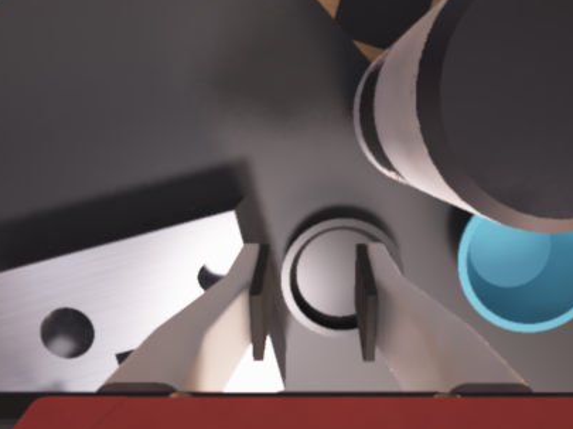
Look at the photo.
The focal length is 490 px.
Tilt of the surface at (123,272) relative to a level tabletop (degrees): 0
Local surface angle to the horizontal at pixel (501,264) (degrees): 0
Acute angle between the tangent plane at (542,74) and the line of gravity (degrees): 90
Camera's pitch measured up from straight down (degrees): 9
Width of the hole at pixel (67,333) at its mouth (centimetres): 2.1
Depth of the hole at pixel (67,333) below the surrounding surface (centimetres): 2.8
